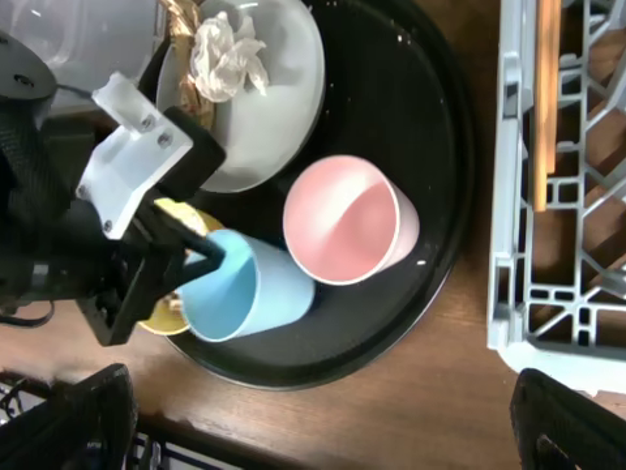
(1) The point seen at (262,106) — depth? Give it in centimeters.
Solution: 38.6 centimetres
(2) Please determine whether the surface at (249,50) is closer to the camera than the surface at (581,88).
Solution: no
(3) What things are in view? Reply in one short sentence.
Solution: There are two cups, a black tray, a pale bowl with a crumpled tissue and a wrapper, a yellow dish, a white plastic rack, a clear container and black robot grippers on a wooden surface.
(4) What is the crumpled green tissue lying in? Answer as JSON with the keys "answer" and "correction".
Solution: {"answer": "a pale bowl", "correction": "the crumpled tissue is white, not green"}
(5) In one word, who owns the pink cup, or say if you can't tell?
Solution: Unknown
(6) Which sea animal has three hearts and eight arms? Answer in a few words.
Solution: The octopus
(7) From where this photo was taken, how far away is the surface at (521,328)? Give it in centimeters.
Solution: 24.0 centimetres
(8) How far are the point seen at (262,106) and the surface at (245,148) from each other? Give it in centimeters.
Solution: 4.1 centimetres
